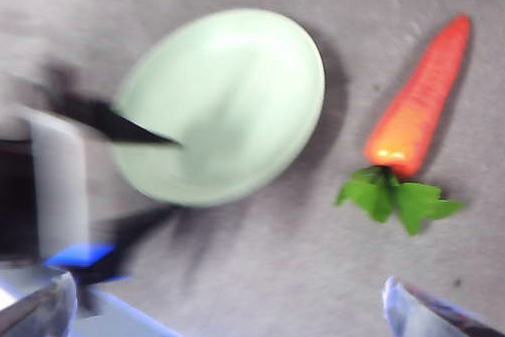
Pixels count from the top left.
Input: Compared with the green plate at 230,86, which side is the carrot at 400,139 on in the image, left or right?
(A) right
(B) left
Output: (A)
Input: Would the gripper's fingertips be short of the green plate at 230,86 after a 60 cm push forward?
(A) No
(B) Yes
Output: (A)
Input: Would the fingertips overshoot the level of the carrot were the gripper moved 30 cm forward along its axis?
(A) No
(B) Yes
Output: (B)
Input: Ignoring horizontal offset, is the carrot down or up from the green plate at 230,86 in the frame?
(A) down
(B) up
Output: (A)
